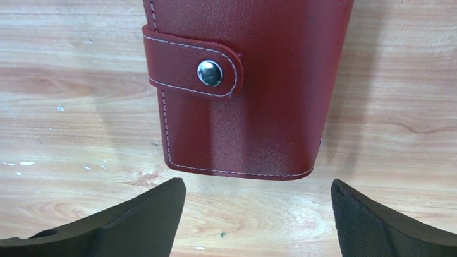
- How far from the camera would you say the dark red card holder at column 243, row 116 is in mm?
- 110 millimeters
- Sideways, where's the dark red card holder compared to the fingertips in mm?
- 3 millimeters left
